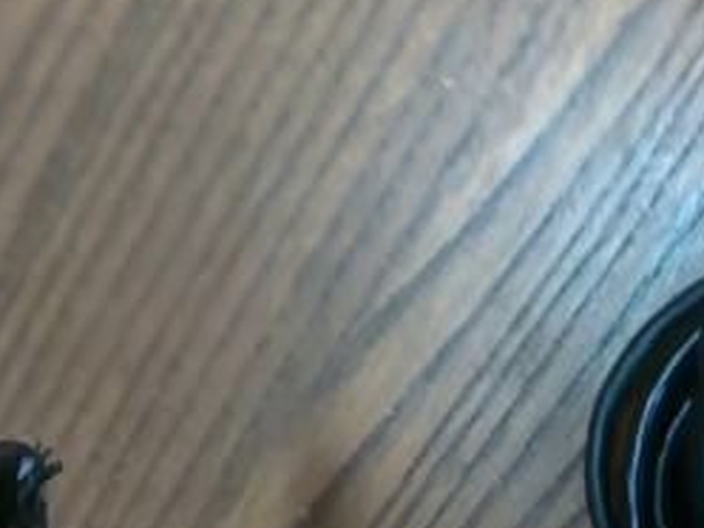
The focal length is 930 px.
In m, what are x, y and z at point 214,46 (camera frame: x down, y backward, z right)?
(-0.046, -0.196, -0.029)

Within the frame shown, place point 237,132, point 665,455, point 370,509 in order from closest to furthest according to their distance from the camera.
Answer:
point 665,455
point 370,509
point 237,132

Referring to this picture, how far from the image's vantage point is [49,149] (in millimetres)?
208

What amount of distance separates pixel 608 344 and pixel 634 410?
0.013 meters

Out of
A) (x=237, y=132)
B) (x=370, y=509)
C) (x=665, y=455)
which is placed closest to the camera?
(x=665, y=455)

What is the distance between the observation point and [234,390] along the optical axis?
7.20 inches

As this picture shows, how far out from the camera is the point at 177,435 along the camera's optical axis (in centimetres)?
18.6

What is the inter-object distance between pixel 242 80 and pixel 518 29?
5.8 centimetres

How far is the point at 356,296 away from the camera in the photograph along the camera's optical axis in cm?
17.6

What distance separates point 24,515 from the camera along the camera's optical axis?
98mm

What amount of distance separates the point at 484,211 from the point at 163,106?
0.244 feet

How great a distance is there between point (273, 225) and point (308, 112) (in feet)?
0.078

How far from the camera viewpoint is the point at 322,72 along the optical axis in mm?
185

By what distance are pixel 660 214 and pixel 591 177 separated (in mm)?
14

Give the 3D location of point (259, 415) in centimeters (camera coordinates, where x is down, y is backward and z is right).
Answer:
(2.8, -18.0, -1.7)

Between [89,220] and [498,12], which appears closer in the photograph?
[498,12]

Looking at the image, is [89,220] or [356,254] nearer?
[356,254]

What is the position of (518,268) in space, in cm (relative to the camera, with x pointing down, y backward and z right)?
(0.1, -16.5, 3.0)

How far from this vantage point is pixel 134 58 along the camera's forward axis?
203mm

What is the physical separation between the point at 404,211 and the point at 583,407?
0.049 metres

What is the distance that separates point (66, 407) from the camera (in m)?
0.196

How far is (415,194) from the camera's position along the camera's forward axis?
0.174 meters
